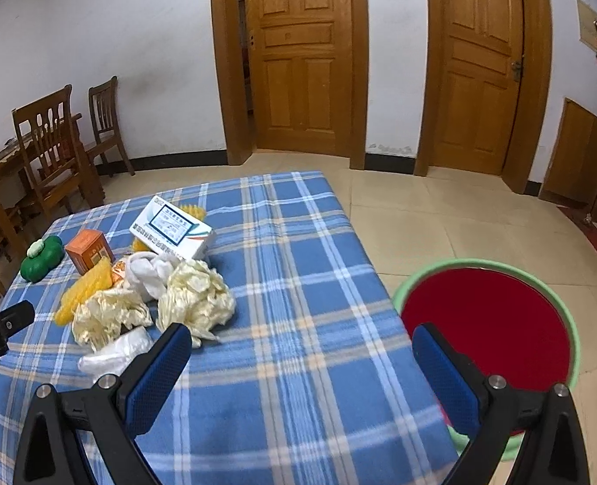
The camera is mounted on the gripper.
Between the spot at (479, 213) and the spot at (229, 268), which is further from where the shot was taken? the spot at (479, 213)
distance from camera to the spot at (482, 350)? about 0.34 m
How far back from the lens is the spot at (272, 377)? about 0.18 m
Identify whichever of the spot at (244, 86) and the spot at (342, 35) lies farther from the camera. the spot at (244, 86)
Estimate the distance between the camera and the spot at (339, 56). about 1.47 m
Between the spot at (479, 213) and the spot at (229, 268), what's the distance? about 1.58 m
